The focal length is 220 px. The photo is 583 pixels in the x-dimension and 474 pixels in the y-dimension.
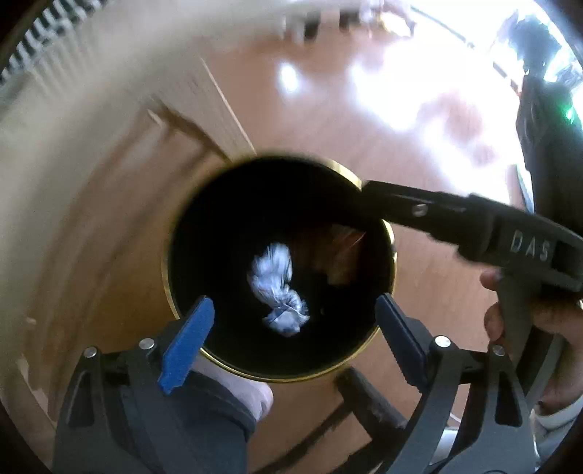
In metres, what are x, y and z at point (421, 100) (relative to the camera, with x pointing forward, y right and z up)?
(0.660, 0.518, 0.546)

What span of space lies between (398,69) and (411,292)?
0.923 meters

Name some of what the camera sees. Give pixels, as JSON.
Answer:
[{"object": "round bin", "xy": [392, 252]}, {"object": "crumpled grey-white wrapper", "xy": [279, 288]}, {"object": "red box", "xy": [343, 255]}]

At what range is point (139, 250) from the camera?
1.219 feet

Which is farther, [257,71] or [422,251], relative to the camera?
[257,71]

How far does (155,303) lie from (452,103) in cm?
131.3

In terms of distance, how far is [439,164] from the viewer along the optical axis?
583 mm

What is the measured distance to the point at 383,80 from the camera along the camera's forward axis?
2.140 feet

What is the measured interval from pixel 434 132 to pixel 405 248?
0.473 metres

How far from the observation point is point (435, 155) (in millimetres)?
589

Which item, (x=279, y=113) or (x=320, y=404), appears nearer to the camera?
(x=320, y=404)

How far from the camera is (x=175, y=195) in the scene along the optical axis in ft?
1.225

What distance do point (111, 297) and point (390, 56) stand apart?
4.471ft

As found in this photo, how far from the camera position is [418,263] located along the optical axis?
500 millimetres

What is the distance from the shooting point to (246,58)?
602mm

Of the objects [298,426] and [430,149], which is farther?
[430,149]

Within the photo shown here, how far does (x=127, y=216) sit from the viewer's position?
349mm

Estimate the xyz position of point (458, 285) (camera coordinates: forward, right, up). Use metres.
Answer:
(0.496, 0.473, -0.137)
